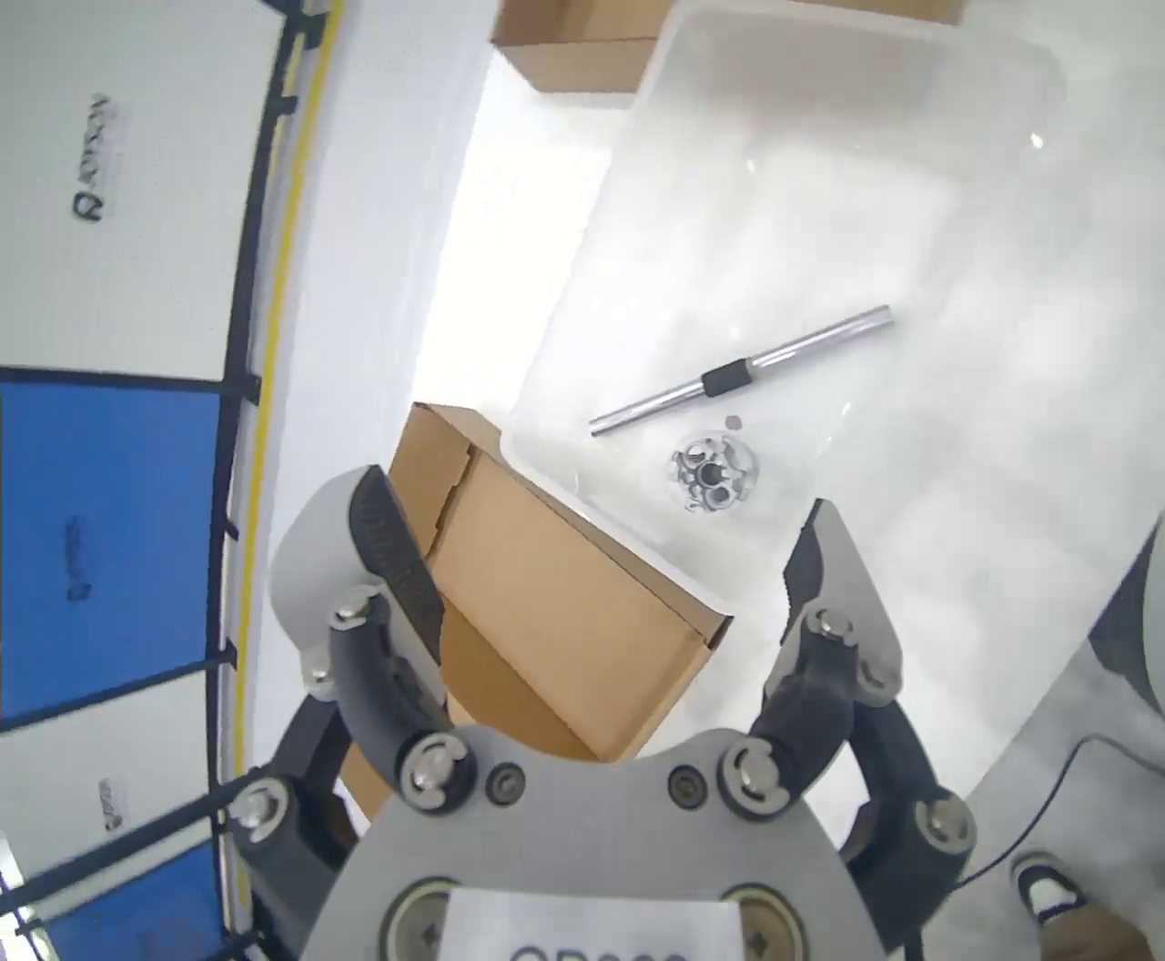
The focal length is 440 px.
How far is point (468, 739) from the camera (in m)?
0.064
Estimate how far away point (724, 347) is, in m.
0.307
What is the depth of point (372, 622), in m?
0.082
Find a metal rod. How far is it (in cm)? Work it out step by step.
Position in the image: (750, 369)
Edge pixels: (589, 430), (892, 315)
Apparent span = sqrt((892 - 589)^2 + (430 - 315)^2) = 324 px
Physical span: about 21.2 cm
Distance from the camera = focal length * physical span / apparent span = 440 * 21.2 / 324 = 28.8 cm
